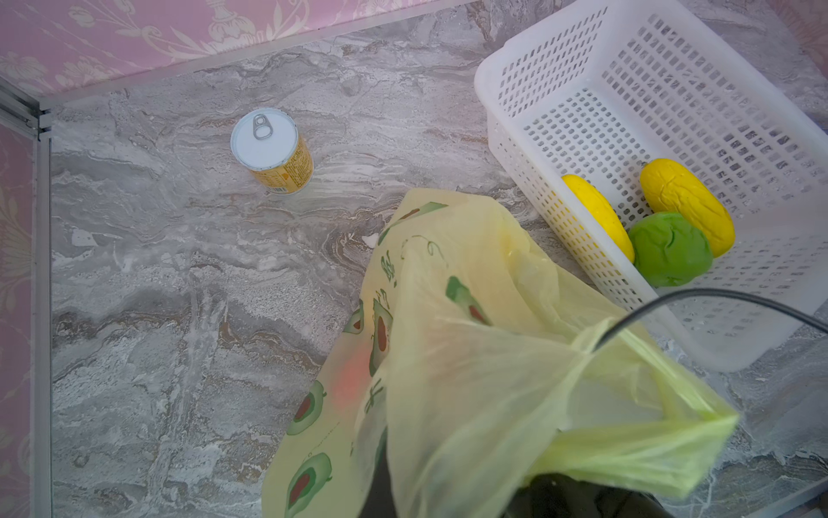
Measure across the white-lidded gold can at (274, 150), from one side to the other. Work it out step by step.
True size ~ 6.9 cm
Edge pixels: (252, 173), (296, 128)
Size in pixels = sqrt((296 - 252)**2 + (173 - 128)**2) = 63 px
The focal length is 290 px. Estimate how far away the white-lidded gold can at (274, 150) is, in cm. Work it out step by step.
Distance = focal length * true size / size in pixels = 290 * 6.9 / 63 = 31.8 cm
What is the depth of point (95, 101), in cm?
41.2
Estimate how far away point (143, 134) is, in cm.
39.8
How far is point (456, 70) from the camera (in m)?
0.434
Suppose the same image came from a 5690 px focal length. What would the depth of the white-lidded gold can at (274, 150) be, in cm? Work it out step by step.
Distance = focal length * true size / size in pixels = 5690 * 6.9 / 63 = 623.2 cm
